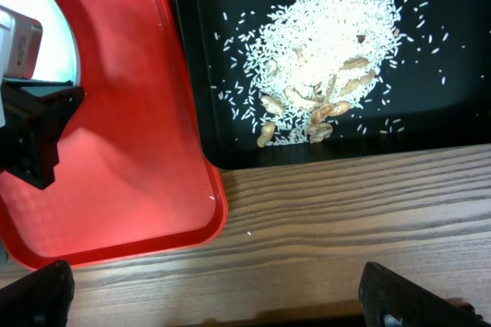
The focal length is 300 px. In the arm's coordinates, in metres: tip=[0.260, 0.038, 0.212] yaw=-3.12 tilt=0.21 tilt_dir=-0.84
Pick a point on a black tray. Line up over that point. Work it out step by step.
Black tray: at (455, 115)
Spot straight below the gripper: (246, 144)
Error right in the picture ≈ 0.185 m
Error up in the picture ≈ 0.033 m
Picture right, in the arm's axes = (cos(yaw), sin(yaw)) = (cos(-3.12), sin(-3.12)) = (-1.000, -0.022)
Picture up, in the arm's axes = (-sin(yaw), cos(yaw)) = (0.022, -1.000)
Move = error right · picture right + error up · picture up = 0.185 · (-1.000, -0.022) + 0.033 · (0.022, -1.000) = (-0.184, -0.037) m
Target = tip + move = (0.260, 0.038) + (-0.184, -0.037) = (0.076, 0.001) m
Length of the move = √((-0.184)² + (-0.037)²) = 0.188 m
Already lined up (within 0.02 m)? 0.188 ≥ 0.02, so no
